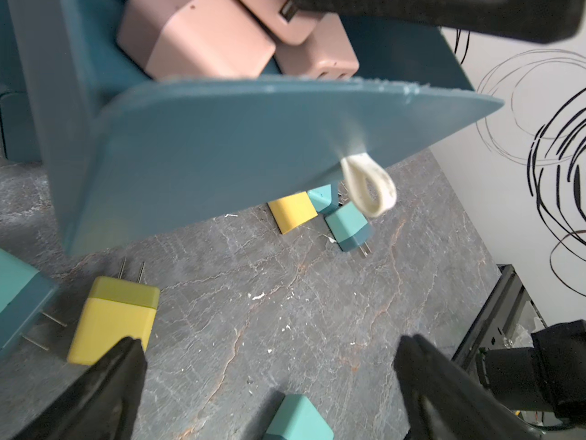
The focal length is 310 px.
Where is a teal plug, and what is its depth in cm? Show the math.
Position in the image: (350, 226)
Opposite edges: (337, 242), (367, 221)
Size in pixels = √((367 - 337)² + (242 - 221)²) = 37 px
Physical size ≈ 4.3 cm
Distance = focal length · physical size / size in pixels = 310 · 4.3 / 37 = 36.0 cm
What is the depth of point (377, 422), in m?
0.288
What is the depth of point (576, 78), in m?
0.526
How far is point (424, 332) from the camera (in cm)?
38.4
